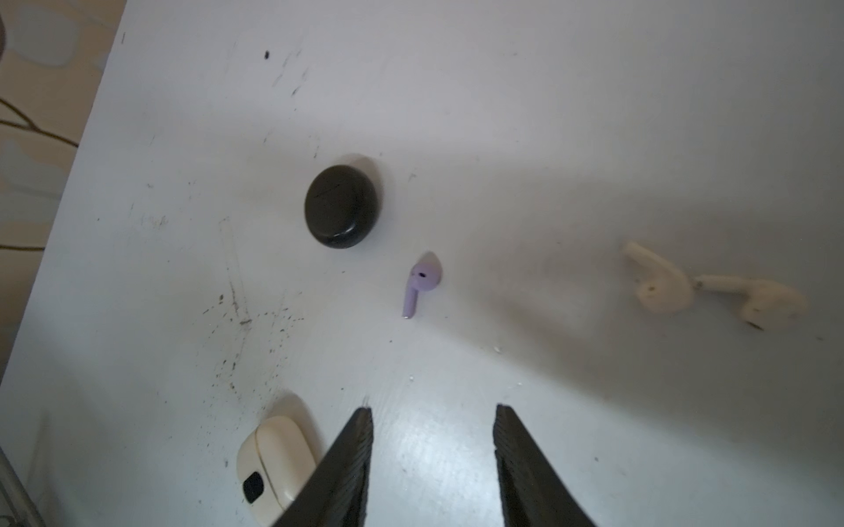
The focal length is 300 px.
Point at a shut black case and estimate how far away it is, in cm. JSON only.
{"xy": [342, 207], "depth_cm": 17.7}
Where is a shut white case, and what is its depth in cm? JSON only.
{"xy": [274, 460], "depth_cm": 16.9}
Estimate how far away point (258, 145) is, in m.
0.238
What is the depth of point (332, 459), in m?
0.069
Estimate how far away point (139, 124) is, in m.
0.306
